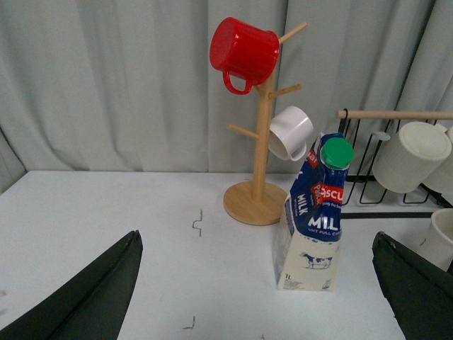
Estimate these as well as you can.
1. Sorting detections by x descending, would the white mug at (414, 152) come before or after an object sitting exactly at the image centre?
Before.
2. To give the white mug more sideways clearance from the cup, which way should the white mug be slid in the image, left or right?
Right.
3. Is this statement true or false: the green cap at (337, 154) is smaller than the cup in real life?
True.
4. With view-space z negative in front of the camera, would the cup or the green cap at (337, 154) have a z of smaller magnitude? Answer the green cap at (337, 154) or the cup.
The green cap.
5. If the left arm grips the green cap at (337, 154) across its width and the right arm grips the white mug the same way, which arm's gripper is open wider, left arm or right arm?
Right arm.
